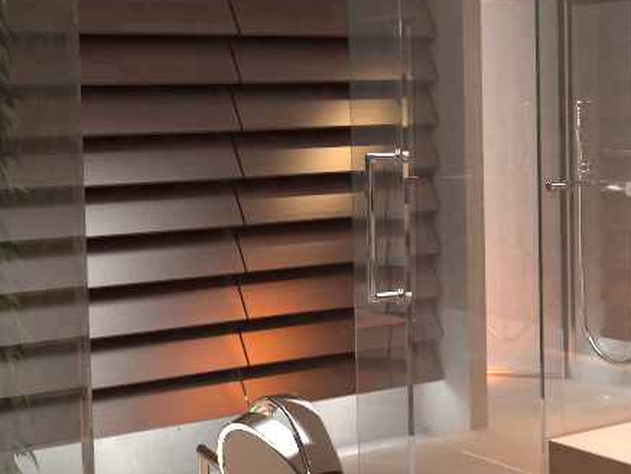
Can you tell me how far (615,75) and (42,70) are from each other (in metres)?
1.92

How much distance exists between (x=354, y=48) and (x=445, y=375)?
1.19 metres

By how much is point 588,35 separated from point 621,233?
0.57 meters

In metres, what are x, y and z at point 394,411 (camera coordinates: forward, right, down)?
(3.55, 0.22, 0.48)

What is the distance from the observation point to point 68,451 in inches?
86.5

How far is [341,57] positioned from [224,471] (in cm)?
447

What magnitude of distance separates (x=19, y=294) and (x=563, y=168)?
1788 mm

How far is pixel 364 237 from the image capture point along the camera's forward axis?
395 centimetres

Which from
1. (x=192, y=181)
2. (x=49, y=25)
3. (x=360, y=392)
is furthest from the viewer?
(x=192, y=181)

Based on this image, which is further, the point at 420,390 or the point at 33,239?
the point at 420,390

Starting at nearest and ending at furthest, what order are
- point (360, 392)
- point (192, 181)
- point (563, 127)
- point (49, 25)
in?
point (49, 25) < point (563, 127) < point (360, 392) < point (192, 181)

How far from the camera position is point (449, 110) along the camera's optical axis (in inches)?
171

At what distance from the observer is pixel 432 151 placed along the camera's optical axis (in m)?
4.33

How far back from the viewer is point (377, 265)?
12.3ft

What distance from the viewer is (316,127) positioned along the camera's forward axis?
5274mm

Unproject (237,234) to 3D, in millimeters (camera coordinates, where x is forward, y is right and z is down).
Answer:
(5189, -315, -10)

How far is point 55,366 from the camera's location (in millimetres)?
2175

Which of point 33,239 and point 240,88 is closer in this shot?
point 33,239

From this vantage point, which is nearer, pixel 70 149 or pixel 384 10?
pixel 70 149

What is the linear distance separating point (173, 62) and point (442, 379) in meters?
1.61

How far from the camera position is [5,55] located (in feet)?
6.85

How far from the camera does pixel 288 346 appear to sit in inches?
209

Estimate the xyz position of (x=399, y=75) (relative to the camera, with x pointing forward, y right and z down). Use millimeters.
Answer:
(3299, 217, -417)
